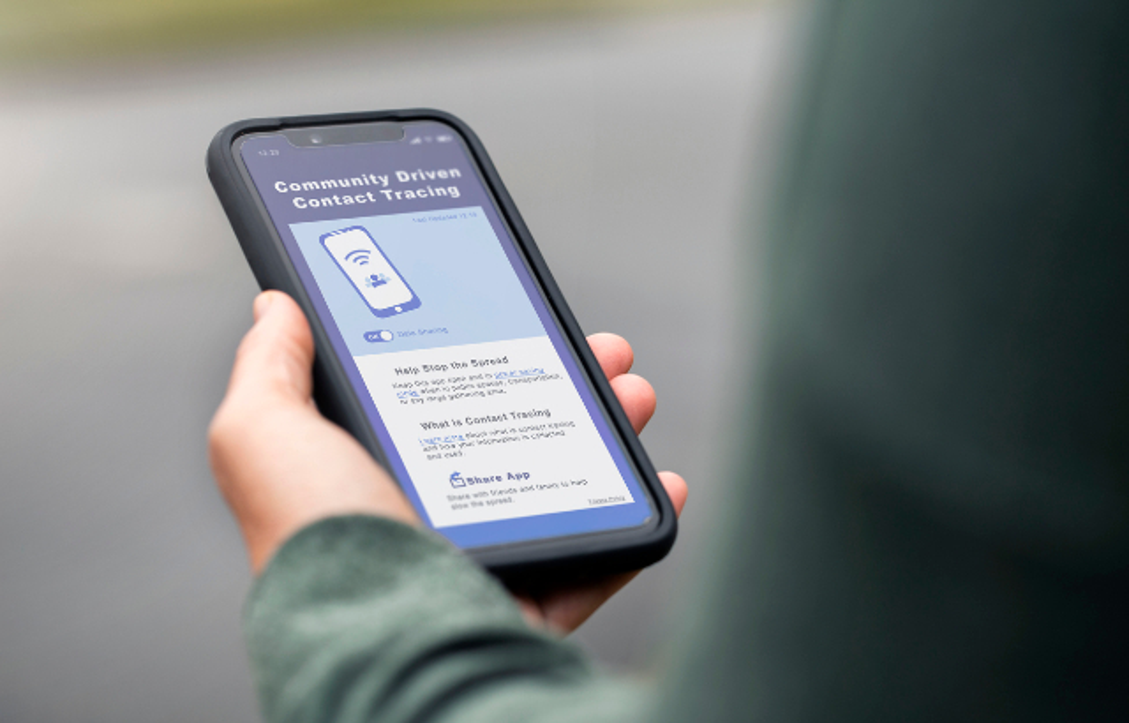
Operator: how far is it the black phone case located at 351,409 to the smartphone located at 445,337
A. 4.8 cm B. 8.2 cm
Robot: A.
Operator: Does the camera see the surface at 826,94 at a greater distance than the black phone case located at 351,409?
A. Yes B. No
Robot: B.
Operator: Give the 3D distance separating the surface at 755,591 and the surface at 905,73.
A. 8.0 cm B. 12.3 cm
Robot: A.
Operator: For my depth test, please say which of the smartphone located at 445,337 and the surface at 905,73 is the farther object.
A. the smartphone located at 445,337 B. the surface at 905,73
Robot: A.
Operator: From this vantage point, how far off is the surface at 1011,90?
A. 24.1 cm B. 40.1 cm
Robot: A.
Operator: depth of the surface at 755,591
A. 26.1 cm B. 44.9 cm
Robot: A.
